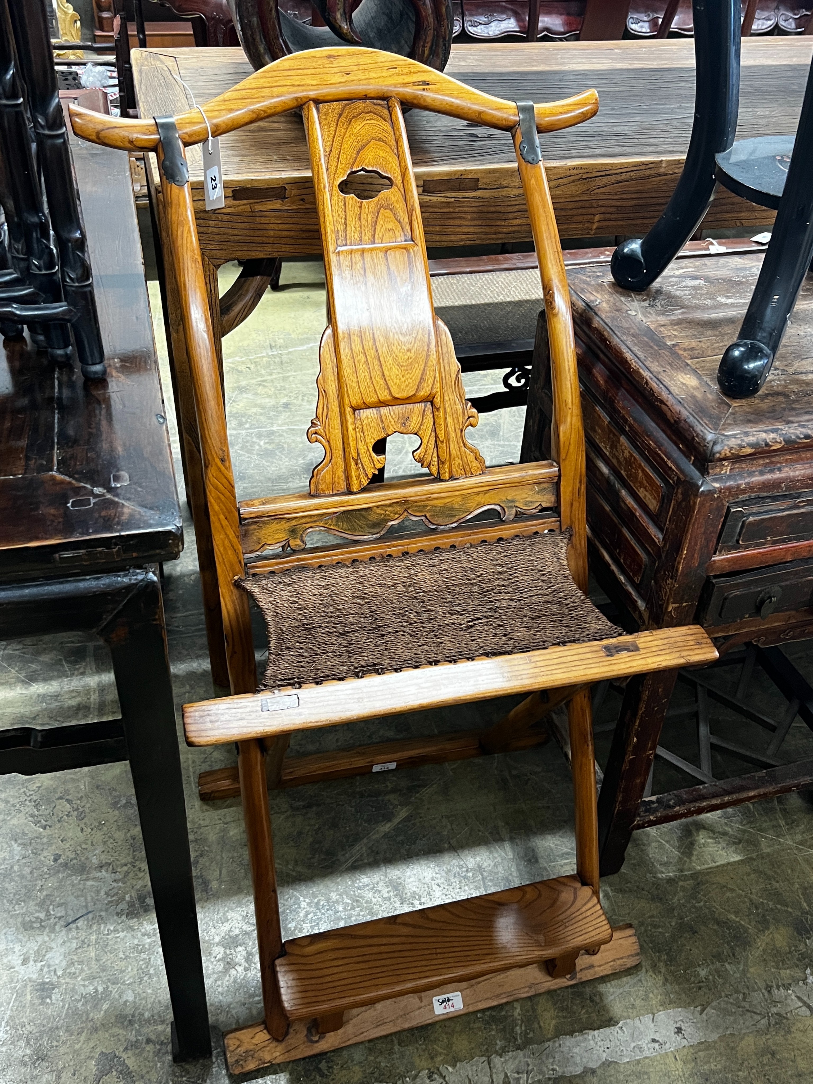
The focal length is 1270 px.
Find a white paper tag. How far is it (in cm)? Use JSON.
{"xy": [212, 176], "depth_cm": 152.5}
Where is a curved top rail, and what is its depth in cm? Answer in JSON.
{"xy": [331, 87], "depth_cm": 152.2}
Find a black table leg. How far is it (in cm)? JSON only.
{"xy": [158, 803], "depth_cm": 144.2}
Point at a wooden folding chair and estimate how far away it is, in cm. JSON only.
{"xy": [390, 564], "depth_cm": 162.3}
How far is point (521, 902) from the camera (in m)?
1.709
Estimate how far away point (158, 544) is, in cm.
126.4
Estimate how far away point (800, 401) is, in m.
1.556
